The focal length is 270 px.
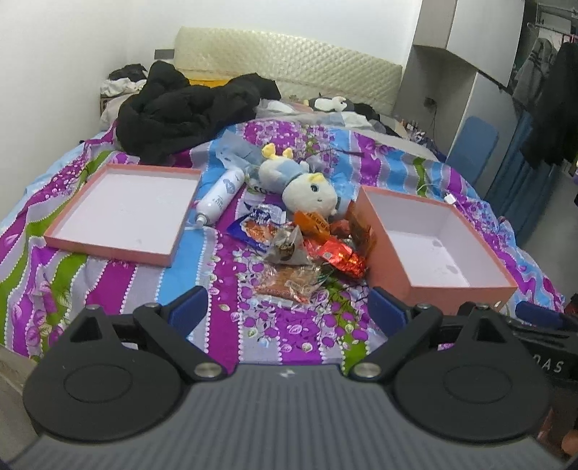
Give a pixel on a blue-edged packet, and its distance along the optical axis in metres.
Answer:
[253, 231], 0.577 metres

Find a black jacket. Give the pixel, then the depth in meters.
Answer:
(181, 109), 0.830 meters

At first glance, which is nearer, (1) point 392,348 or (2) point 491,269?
(1) point 392,348

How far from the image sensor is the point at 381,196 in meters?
0.659

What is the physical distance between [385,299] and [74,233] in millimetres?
623

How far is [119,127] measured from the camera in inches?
30.73

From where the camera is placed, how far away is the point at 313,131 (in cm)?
94.0

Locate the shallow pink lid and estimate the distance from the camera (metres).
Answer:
(123,210), 0.562 metres

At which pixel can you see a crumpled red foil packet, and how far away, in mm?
(340,259), 510 mm

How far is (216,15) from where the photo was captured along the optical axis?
1566 millimetres

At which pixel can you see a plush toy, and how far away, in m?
[303, 184], 0.635 m

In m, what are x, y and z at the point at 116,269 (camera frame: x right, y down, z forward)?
(-0.320, 0.078, 0.426)

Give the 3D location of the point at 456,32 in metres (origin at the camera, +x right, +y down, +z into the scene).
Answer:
(1.192, -1.379, 1.247)

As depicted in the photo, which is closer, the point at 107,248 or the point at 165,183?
the point at 107,248

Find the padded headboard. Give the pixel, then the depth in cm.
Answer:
(289,58), 178.7 cm

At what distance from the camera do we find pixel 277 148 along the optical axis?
32.30 inches

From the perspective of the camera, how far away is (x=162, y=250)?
0.492 meters

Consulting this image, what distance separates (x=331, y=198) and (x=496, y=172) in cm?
243.1

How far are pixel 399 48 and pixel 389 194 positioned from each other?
195.9 cm

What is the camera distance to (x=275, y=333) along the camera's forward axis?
1.309ft

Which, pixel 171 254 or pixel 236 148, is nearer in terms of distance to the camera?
pixel 171 254

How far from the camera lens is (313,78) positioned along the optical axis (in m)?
1.884

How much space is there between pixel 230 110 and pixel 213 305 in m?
0.686
